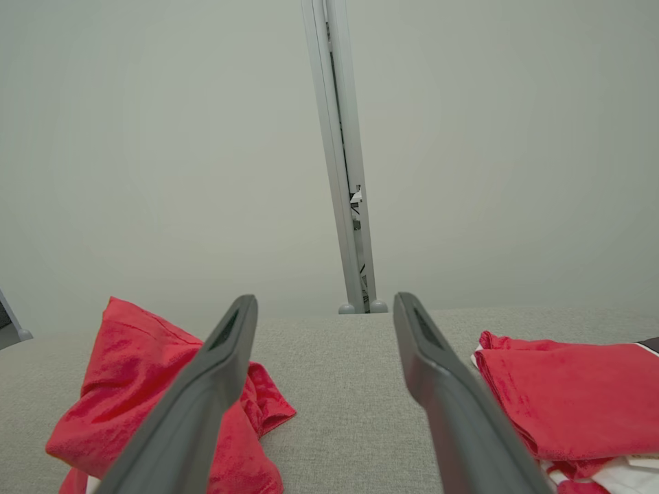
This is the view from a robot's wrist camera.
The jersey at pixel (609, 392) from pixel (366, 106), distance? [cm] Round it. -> About 55 centimetres, straight-line.
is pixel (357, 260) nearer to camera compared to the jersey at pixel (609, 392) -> No
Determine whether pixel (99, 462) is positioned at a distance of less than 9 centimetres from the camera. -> No
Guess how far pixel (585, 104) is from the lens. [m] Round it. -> Looks like 0.57 metres.
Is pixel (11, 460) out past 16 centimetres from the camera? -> Yes
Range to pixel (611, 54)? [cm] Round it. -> Around 54 centimetres.
